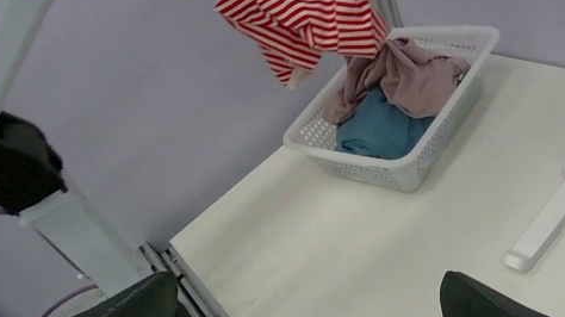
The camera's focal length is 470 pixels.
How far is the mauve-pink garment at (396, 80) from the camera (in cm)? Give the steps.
Physical size ≈ 10.8 cm
Edge pixels: (393, 40), (398, 106)
Size in pixels = √((398 − 393)² + (106 − 40)²) = 66 px
Distance = focal length × physical size / size in pixels = 470 × 10.8 / 66 = 76.9 cm
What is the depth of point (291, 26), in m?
0.51
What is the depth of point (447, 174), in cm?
74.6
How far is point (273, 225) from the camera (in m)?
0.83
